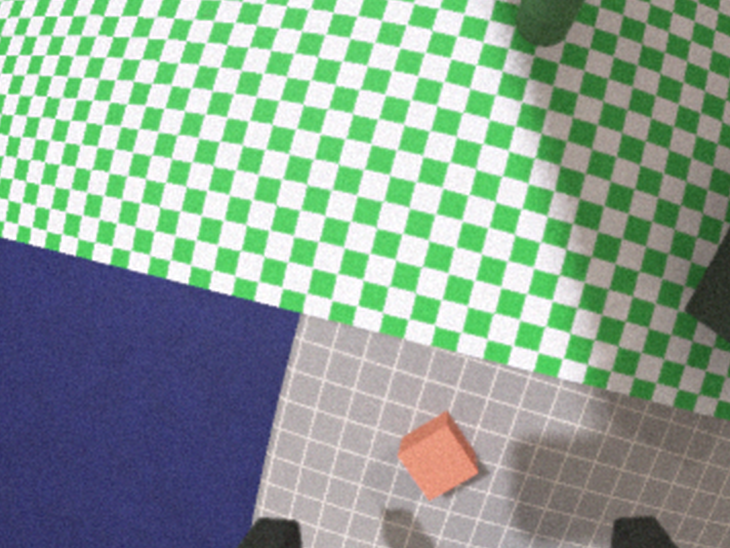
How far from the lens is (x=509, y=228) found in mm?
173

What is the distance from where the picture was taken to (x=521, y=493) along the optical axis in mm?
176

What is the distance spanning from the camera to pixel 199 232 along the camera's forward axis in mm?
189

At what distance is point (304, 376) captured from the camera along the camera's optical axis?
0.186 metres

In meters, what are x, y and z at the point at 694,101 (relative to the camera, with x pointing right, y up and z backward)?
(0.109, 0.063, -0.162)

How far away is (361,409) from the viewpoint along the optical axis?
18.3 centimetres

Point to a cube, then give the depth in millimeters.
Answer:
[437,456], 162 millimeters

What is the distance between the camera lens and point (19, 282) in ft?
3.540

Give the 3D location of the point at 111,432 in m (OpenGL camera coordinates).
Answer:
(-0.537, -0.305, -1.051)

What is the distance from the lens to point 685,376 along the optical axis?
6.48 inches

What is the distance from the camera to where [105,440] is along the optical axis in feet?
3.461
